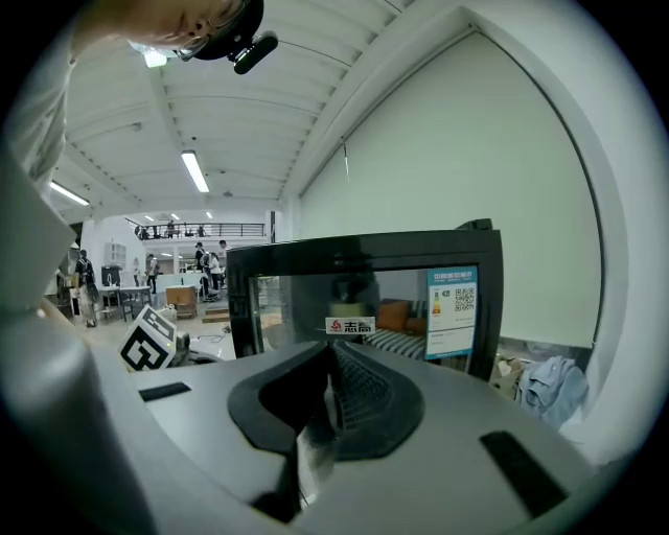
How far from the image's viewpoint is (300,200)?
10.238 ft

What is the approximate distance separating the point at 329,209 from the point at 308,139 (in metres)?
1.112

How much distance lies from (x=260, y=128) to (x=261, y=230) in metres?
3.913

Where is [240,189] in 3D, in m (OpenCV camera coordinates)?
(-2.090, -1.721, 3.063)

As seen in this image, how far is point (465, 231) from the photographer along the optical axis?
156 millimetres

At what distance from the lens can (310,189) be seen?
2609 millimetres

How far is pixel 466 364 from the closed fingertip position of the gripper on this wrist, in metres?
0.210

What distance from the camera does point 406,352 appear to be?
0.185 meters

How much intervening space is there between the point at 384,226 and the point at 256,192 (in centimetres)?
335.5

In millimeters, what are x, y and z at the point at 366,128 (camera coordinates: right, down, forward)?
(334, -1394, 1276)

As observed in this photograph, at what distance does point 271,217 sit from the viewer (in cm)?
432.5

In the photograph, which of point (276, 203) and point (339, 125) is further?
point (276, 203)

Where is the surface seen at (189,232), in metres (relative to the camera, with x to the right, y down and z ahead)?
(-5.725, -1.320, 4.918)

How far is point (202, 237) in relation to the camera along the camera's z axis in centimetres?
472.9

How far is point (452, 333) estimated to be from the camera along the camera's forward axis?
0.165 m

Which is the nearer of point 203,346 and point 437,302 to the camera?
point 437,302

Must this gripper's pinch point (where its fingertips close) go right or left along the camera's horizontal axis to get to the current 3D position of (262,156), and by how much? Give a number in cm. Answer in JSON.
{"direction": "left", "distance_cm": 115.5}

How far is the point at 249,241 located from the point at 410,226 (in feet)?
17.413

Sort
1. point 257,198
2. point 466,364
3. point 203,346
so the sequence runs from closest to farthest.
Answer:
point 466,364 < point 203,346 < point 257,198

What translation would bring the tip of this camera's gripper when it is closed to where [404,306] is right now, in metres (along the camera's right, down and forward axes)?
(0.097, 0.000, 0.081)

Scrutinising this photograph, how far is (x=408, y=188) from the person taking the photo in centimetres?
99.6

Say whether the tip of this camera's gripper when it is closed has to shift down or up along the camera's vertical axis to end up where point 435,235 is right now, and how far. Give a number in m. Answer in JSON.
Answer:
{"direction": "up", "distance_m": 0.089}

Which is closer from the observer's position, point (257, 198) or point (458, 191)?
point (458, 191)

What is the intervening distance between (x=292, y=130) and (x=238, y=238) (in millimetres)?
4291

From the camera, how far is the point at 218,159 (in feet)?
6.485

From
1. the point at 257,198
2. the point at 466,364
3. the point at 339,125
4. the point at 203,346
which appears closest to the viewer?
the point at 466,364

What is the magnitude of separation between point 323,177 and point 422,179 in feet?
5.404
